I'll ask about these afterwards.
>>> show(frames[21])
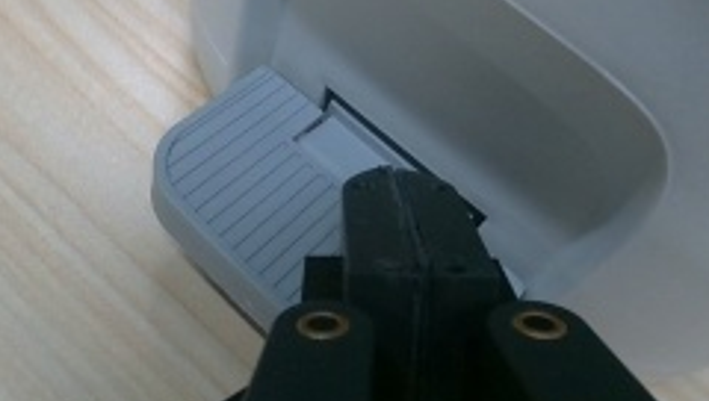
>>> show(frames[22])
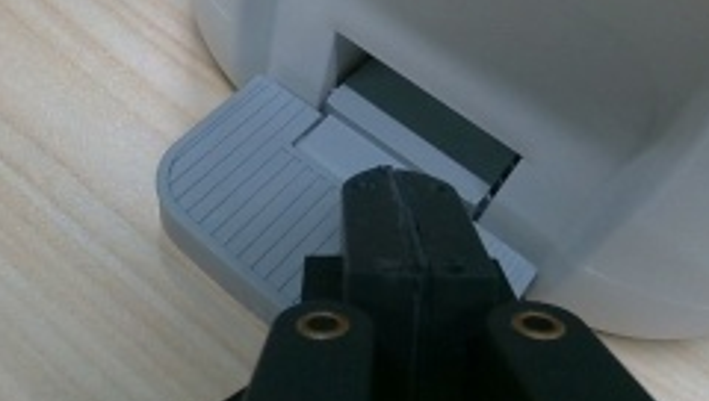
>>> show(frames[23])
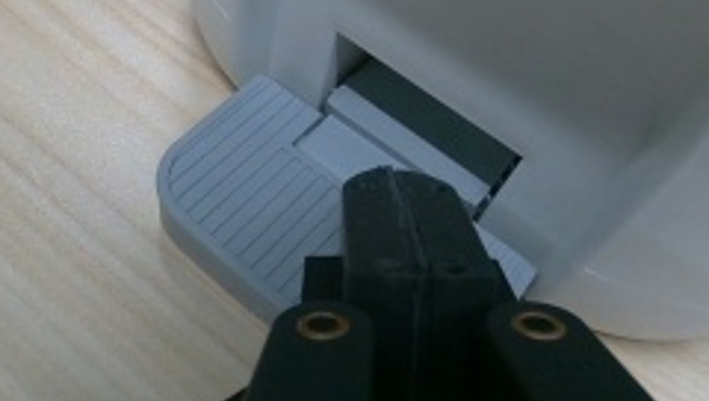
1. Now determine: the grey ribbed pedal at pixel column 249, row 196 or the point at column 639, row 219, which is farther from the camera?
grey ribbed pedal at pixel column 249, row 196
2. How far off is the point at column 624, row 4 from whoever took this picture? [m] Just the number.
0.076
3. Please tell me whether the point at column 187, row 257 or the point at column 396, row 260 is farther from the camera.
point at column 187, row 257
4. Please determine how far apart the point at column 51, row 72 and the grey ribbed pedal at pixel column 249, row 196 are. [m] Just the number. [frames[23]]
0.059
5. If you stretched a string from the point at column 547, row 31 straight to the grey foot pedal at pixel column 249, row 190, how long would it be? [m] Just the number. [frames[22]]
0.059
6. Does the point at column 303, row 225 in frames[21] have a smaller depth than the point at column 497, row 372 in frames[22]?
No
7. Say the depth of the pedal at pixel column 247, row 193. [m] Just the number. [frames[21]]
0.101
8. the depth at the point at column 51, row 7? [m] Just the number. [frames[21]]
0.161
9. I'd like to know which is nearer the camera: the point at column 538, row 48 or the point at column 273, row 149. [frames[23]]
point at column 538, row 48
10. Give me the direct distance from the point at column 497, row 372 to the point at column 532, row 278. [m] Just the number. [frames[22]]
0.057
